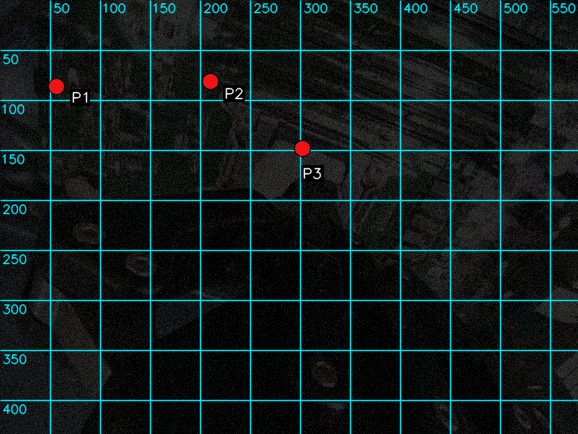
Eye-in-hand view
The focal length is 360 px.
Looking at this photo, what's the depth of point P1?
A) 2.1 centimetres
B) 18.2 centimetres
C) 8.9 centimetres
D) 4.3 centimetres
B
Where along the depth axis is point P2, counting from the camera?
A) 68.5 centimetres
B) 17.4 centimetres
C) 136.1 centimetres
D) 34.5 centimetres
B
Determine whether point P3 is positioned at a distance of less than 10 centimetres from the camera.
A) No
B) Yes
A
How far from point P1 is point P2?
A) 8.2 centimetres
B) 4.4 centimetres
A
